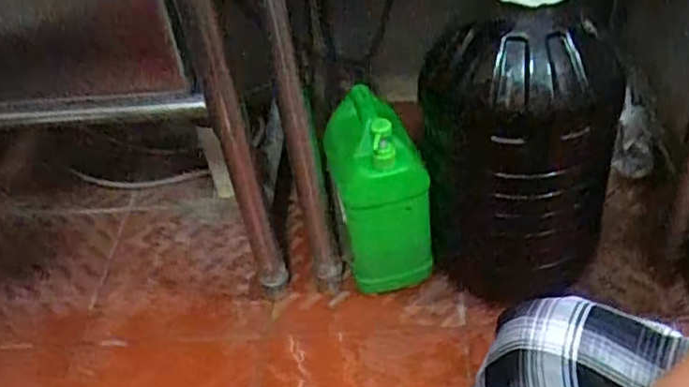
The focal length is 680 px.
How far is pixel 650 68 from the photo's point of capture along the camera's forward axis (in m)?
0.896

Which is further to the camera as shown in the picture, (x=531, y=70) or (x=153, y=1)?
(x=531, y=70)

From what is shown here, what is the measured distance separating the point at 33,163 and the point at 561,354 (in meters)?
1.102

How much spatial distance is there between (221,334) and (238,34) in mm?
507

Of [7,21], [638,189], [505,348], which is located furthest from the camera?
[638,189]

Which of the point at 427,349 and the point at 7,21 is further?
the point at 427,349

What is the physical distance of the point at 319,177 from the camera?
1.039 m

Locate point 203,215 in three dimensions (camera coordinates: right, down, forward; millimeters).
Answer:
(-248, 38, 1211)

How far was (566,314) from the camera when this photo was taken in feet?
1.437

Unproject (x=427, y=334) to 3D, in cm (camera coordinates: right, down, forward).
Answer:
(12.3, 20.8, 98.9)

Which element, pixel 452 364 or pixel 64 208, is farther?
pixel 64 208

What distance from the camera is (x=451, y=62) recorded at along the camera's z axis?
2.587 feet

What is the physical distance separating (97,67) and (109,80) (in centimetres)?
1.9

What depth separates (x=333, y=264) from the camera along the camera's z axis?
40.96 inches

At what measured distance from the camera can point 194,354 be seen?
1.039m

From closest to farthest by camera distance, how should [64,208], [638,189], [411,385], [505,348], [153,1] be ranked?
[505,348], [153,1], [411,385], [638,189], [64,208]

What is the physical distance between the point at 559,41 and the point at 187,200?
734 millimetres

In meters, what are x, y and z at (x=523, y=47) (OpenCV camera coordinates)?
(0.201, -0.164, 0.750)

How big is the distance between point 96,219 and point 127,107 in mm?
464

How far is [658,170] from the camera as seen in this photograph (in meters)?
1.016

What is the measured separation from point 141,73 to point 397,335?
1.666 feet

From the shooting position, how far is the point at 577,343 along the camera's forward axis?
16.40 inches

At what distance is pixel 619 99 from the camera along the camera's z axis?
88.9cm
